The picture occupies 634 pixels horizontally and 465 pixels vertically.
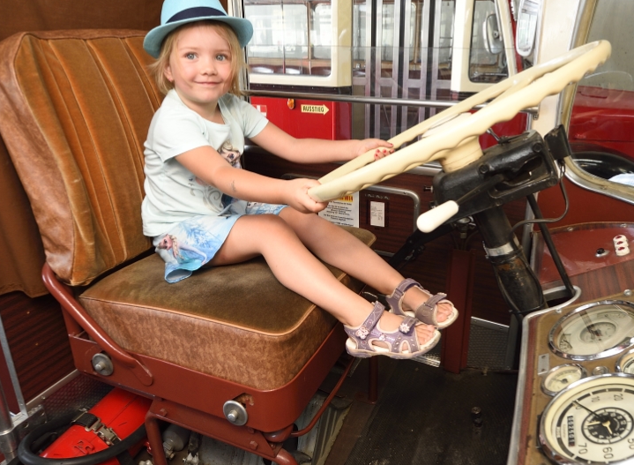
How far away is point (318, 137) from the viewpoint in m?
3.10

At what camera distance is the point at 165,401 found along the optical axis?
4.47ft

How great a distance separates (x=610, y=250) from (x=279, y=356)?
84 centimetres

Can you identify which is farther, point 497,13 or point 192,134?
point 497,13

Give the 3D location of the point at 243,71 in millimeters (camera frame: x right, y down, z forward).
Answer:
(-301, -669, 2073)

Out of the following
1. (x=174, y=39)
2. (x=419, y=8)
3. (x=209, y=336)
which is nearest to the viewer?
(x=209, y=336)

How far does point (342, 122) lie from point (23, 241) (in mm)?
1961

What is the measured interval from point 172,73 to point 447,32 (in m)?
1.88

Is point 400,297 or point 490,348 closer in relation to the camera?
point 400,297

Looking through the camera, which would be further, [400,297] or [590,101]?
[590,101]

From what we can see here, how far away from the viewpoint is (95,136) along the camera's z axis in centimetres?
138

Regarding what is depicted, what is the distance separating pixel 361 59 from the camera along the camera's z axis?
120 inches

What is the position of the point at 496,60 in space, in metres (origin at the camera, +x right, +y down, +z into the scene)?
(0.87, -0.83, 2.31)

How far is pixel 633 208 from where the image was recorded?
1.47 meters

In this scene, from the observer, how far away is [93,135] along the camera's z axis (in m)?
1.38

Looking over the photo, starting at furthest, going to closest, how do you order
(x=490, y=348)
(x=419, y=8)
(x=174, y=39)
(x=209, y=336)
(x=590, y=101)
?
(x=419, y=8) > (x=490, y=348) > (x=590, y=101) > (x=174, y=39) > (x=209, y=336)

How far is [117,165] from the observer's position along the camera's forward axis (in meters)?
1.43

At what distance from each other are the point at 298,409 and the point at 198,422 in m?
0.29

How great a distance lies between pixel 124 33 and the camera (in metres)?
1.59

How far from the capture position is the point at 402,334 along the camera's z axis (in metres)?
1.12

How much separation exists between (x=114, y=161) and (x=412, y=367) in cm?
129

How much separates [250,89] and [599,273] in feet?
5.24

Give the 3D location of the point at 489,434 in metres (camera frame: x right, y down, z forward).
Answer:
(0.56, 0.64, 1.60)
